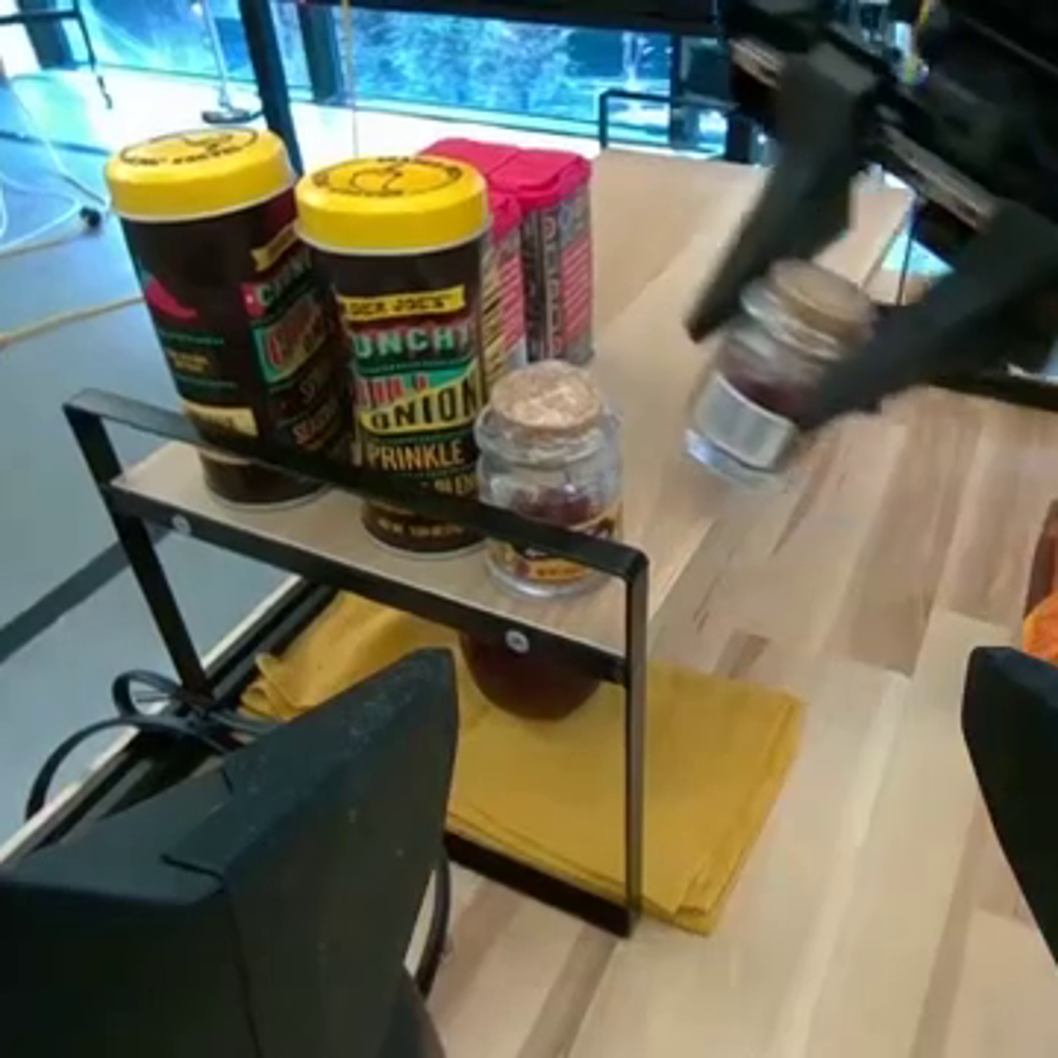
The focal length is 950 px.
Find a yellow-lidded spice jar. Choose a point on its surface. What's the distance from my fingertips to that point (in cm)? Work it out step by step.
Where the fingertips would meet: at (697, 706), depth ≈ 11.0 cm
Yellow-lidded spice jar: at (395, 210), depth ≈ 23.0 cm
Forward = object depth - fingertip depth = 23.0 - 11.0 = 12.0 cm
Right of the fingertips ≈ -6.2 cm
Down from the fingertips ≈ -9.9 cm
Distance = √(forward² + right² + down²) = √(12.0² + (-6.2)² + (-9.9)²) = 16.7 cm
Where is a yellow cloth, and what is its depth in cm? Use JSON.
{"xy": [536, 794], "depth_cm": 39.3}
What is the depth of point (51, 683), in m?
1.474
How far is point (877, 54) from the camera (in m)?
0.266
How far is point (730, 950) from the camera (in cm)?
34.9
